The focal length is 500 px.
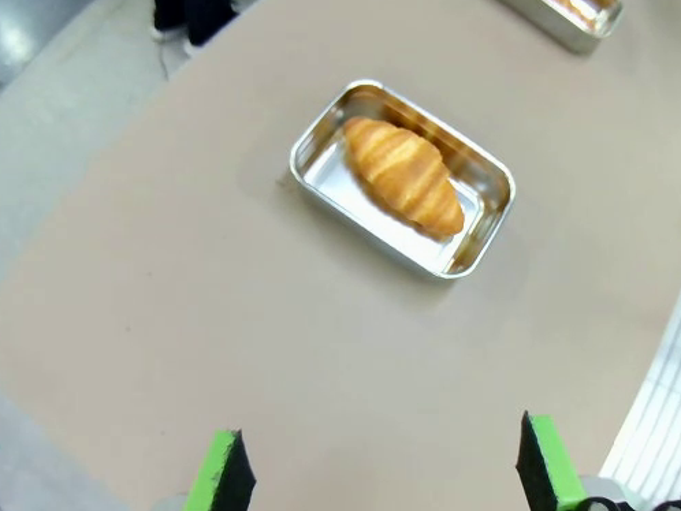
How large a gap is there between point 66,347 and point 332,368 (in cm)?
24.8

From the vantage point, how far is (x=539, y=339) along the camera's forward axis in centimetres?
45.5

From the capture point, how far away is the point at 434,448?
16.41 inches

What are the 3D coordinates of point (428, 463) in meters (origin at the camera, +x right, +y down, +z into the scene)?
(0.078, 0.186, 0.413)

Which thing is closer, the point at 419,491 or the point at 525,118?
the point at 419,491

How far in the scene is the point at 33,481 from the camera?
1.134m

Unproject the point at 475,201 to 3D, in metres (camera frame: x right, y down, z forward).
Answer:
(0.133, -0.055, 0.481)

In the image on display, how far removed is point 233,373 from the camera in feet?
1.368

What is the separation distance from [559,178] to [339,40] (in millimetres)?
287

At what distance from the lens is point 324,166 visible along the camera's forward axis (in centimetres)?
47.2

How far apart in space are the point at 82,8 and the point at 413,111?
1734mm

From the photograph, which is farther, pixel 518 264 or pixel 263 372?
pixel 518 264

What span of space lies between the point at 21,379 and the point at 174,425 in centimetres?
16.0

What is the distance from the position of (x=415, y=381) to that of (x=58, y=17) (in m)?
1.907

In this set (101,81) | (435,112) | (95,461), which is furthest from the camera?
(101,81)

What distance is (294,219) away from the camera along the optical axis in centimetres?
46.0

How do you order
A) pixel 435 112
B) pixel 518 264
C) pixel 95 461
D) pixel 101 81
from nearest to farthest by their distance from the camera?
pixel 95 461 → pixel 518 264 → pixel 435 112 → pixel 101 81

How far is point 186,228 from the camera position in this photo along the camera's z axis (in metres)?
0.446

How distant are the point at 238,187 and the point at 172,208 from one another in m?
0.065

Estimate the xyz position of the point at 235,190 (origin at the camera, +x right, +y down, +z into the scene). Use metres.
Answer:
(-0.099, -0.062, 0.461)

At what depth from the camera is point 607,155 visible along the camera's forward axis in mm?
527

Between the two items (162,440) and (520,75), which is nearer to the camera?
(162,440)

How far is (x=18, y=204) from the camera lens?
135.2cm
